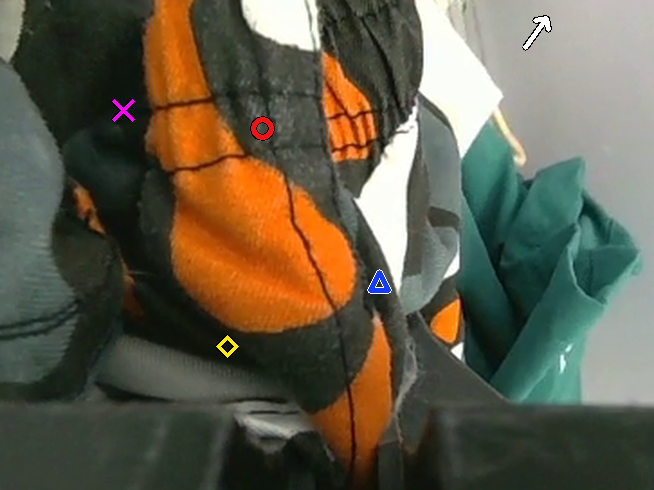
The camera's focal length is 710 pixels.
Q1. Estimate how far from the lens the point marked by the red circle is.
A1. Around 7.3 cm.

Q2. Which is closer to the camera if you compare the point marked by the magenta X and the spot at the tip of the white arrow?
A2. The point marked by the magenta X.

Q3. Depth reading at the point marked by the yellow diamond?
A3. Around 8.1 cm.

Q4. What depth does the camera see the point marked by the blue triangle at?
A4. Around 8.3 cm.

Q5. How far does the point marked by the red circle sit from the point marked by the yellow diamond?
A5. Around 2.5 cm.

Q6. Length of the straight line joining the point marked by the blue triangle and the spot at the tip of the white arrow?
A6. Around 43.8 cm.

